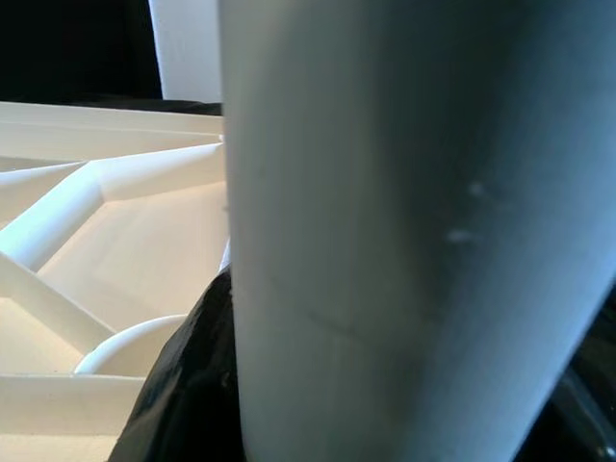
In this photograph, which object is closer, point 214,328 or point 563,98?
point 563,98

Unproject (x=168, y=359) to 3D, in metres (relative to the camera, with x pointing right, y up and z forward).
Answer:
(-0.023, -0.022, 0.064)

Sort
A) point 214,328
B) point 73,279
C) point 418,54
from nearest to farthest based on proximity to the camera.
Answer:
point 418,54 → point 214,328 → point 73,279

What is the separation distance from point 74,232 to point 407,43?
23.2cm

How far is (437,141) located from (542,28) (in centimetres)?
1.5

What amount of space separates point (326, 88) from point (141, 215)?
8.83 inches

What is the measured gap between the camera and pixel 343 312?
53mm

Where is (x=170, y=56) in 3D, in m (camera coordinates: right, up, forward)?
(-0.187, 0.232, 0.527)

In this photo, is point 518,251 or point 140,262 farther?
point 140,262

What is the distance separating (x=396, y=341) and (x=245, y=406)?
0.087 feet

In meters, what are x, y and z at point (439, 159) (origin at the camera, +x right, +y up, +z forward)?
(0.015, 0.008, 0.045)

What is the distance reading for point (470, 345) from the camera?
0.053 meters

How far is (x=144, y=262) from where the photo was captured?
206mm

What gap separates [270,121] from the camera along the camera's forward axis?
0.170ft

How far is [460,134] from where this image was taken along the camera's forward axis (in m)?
0.043

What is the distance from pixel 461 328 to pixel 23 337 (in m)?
0.165

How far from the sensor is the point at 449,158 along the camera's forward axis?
0.146ft

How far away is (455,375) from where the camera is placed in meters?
0.054

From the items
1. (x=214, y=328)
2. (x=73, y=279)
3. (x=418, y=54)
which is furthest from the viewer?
(x=73, y=279)

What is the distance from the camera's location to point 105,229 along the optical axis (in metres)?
0.228

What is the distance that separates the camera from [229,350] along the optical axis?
0.206ft

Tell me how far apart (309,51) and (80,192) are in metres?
0.227

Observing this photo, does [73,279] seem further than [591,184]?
Yes
